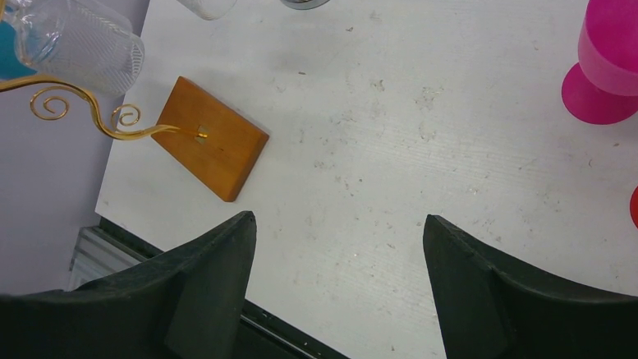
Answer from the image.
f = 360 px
Along the tool's pointing axis, how far past the tip is the pink goblet @ [636, 47]? Answer in inches. 5 in
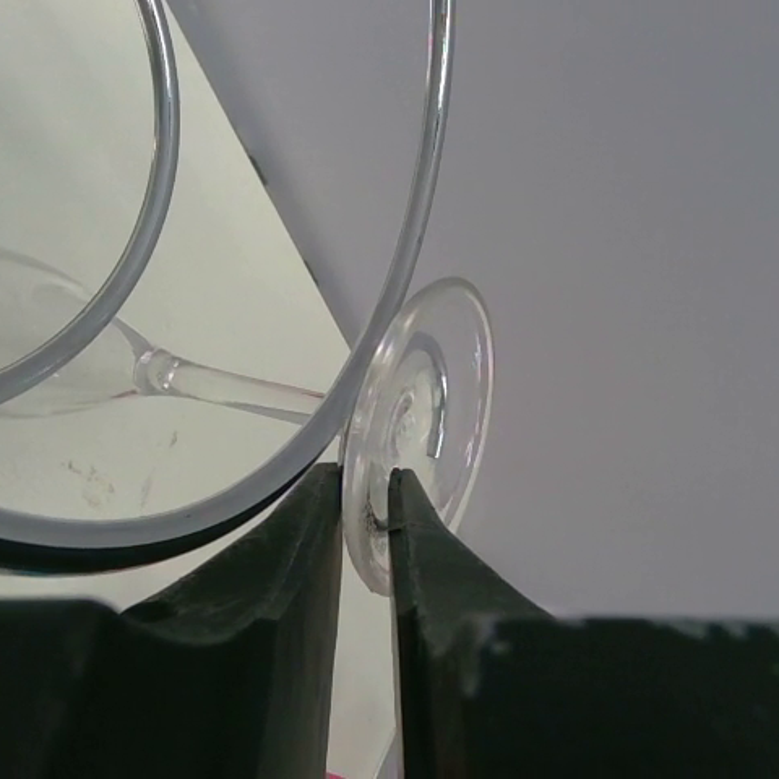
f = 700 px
Along the tool's pointing axis, how far past the tip is the stem @ [177, 377]? Answer in inches. 7 in
